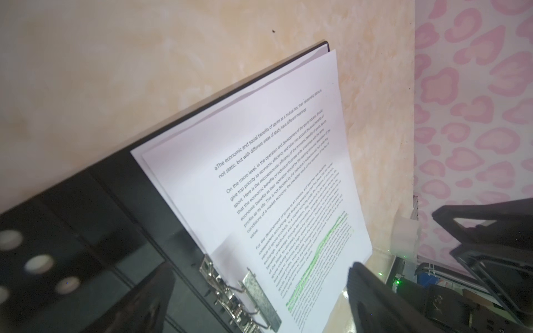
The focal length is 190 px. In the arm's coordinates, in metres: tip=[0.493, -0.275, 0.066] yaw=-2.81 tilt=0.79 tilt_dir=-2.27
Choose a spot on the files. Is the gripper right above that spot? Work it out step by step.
Files: at (259, 161)
Spot straight below the gripper: (211, 237)
Error right in the picture ≈ 0.045 m
Error up in the picture ≈ 0.048 m
Picture right, in the arm's axes = (cos(yaw), sin(yaw)) = (cos(-2.81), sin(-2.81)) = (-0.946, -0.326)
Picture up, in the arm's axes = (-sin(yaw), cos(yaw)) = (0.326, -0.946)
Move = error right · picture right + error up · picture up = 0.045 · (-0.946, -0.326) + 0.048 · (0.326, -0.946) = (-0.027, -0.060) m
New position = tip + move = (0.493, -0.275) + (-0.027, -0.060) = (0.466, -0.335) m
Length of the move = √((-0.027)² + (-0.060)²) = 0.066 m
Lined up (within 0.02 m)? 0.066 ≥ 0.02, so no
